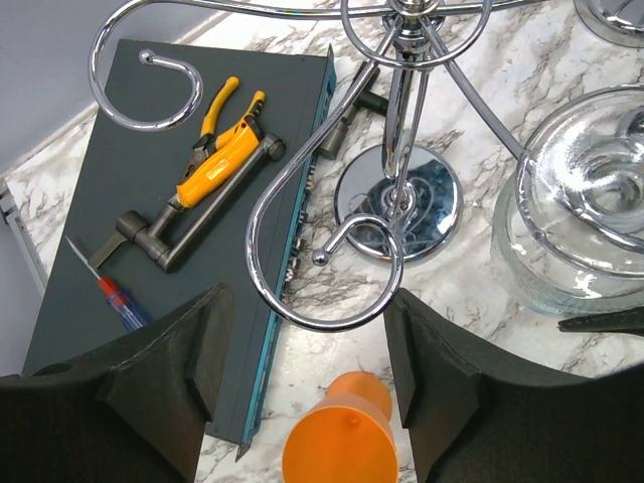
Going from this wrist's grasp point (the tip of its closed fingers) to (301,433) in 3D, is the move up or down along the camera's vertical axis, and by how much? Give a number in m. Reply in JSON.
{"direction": "down", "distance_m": 0.125}

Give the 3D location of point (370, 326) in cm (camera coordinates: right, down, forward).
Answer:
(5.2, 9.1, 44.9)

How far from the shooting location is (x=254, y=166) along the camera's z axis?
434 millimetres

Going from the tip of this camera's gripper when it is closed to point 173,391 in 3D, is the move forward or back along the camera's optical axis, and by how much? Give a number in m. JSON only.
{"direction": "back", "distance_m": 0.056}

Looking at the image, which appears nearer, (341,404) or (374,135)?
(341,404)

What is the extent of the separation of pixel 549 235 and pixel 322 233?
36.2 cm

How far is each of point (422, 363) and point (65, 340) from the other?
1.623 feet

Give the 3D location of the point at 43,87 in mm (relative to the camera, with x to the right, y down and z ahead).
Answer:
(-370, -210, 512)

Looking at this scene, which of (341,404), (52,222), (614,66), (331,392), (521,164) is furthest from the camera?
(52,222)

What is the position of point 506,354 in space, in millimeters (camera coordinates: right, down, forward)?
(39, 23, 84)

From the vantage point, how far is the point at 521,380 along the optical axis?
6.3cm

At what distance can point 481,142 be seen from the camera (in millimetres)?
459

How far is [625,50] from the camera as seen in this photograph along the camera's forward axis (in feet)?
1.469

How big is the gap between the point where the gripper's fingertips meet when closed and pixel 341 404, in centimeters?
17.4

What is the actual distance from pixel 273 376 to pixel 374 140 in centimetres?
30.7

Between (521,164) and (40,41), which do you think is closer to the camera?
(521,164)

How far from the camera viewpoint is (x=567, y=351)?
41.2 cm

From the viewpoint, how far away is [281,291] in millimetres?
436

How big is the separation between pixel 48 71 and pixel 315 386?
51.7 cm

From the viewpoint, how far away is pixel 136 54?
0.503 meters

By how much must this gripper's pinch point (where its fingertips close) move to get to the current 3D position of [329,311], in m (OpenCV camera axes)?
(0.012, 0.057, 0.311)

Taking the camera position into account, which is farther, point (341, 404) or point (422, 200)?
point (422, 200)

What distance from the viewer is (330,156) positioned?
464 mm

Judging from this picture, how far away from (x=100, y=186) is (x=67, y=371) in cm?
48.0

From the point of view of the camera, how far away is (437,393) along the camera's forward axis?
8.5 centimetres

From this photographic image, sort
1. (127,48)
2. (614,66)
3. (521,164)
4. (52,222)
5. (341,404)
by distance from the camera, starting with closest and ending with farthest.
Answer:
(521,164)
(341,404)
(614,66)
(127,48)
(52,222)

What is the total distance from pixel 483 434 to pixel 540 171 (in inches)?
3.41
